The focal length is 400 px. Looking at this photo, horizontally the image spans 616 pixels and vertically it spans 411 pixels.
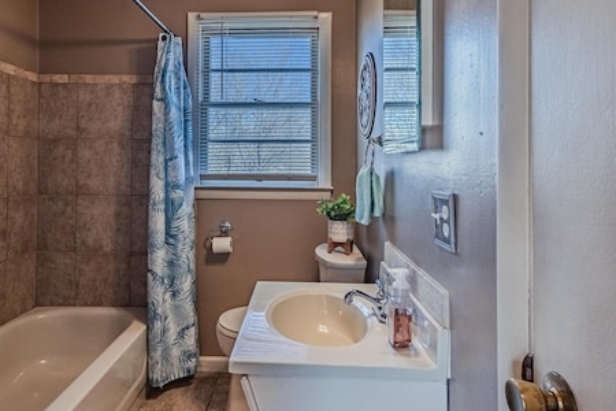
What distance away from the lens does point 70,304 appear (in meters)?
2.47

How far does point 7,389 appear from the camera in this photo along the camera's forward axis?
2.07m

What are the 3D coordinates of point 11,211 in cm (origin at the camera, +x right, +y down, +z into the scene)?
(-169, 3, 221)

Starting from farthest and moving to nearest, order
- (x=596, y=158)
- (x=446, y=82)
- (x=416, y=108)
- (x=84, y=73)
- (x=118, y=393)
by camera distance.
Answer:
(x=84, y=73), (x=118, y=393), (x=416, y=108), (x=446, y=82), (x=596, y=158)

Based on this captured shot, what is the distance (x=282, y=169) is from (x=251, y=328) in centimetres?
137

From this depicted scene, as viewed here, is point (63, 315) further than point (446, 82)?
Yes

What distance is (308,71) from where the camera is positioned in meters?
2.48

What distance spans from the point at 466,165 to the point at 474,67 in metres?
0.21

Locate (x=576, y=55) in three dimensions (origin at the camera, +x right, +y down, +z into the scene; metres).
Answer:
(0.37, -0.21, 0.56)

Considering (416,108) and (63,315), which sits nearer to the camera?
(416,108)

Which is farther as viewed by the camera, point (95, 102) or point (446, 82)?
point (95, 102)

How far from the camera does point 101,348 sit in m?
2.40

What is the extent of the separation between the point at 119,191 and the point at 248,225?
32.4 inches

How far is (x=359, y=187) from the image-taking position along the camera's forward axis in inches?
71.5

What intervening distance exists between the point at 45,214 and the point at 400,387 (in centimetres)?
232

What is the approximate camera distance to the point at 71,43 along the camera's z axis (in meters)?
2.35

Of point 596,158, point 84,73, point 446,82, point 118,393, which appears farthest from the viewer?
point 84,73

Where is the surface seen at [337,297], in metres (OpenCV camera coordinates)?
(0.12, 0.37, 1.71)

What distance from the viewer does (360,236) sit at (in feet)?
7.76

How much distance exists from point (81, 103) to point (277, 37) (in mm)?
1284

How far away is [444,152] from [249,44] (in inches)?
70.1

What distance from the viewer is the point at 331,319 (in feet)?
5.54

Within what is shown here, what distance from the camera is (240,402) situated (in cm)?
209
